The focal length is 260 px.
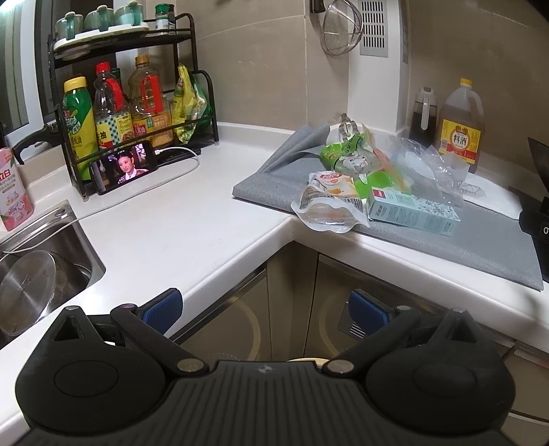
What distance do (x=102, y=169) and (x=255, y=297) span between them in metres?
0.426

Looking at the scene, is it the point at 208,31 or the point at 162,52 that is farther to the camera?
the point at 162,52

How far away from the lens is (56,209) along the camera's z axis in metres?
0.467

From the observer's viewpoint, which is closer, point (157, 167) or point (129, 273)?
point (129, 273)

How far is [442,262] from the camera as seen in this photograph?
0.268 m

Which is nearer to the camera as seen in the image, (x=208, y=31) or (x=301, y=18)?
(x=301, y=18)

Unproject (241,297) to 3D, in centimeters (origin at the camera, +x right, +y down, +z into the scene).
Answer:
(-3.5, 9.9, 36.6)

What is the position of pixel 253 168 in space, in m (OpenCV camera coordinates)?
(-0.027, -0.129, 0.537)

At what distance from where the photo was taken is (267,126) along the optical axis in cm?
59.9

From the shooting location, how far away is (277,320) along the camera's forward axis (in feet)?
1.641

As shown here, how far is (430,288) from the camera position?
0.257 metres

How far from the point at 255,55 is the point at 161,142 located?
1.021 feet

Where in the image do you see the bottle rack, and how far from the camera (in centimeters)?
(126,42), 44.6 centimeters

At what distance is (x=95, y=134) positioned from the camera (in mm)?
474

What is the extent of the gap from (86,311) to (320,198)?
0.991 ft

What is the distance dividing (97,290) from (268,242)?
9.17 inches

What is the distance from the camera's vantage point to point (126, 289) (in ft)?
0.865

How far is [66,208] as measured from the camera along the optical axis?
461 millimetres
